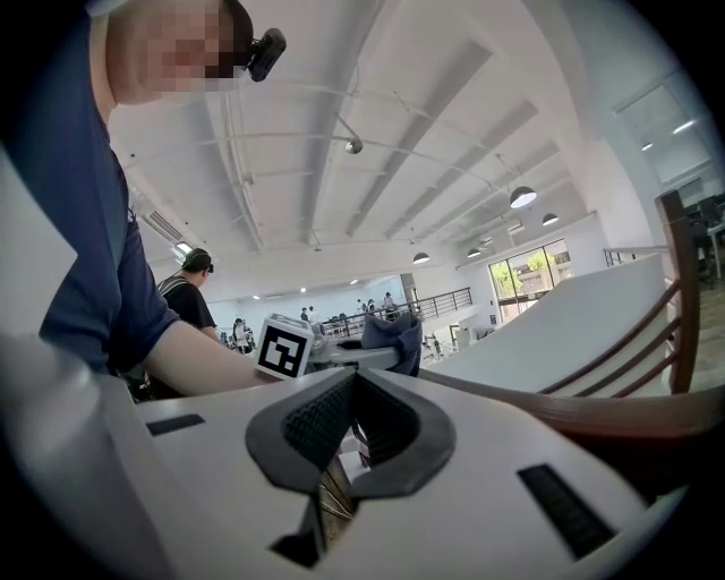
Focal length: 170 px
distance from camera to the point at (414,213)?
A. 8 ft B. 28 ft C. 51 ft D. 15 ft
D
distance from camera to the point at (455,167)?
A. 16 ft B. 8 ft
B
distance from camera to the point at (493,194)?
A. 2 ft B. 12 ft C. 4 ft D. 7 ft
B
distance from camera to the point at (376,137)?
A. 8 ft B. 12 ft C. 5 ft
A
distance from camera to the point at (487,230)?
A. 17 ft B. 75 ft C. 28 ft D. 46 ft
A
